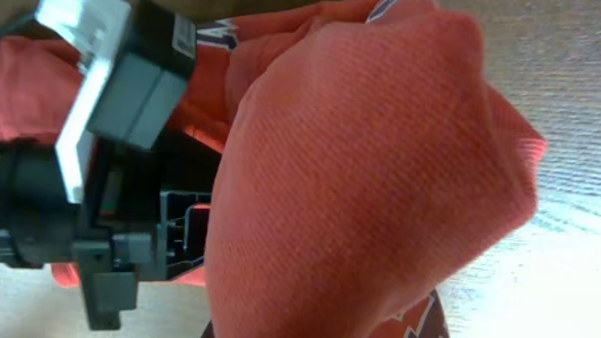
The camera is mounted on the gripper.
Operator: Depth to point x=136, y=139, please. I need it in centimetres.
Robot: 15.1cm
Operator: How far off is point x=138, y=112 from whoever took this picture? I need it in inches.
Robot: 5.7in
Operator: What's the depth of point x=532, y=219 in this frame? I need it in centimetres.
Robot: 23.9cm
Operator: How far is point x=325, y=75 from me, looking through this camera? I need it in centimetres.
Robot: 7.2cm
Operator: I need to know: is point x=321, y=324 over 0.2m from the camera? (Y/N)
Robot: N
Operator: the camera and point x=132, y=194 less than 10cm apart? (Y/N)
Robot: N
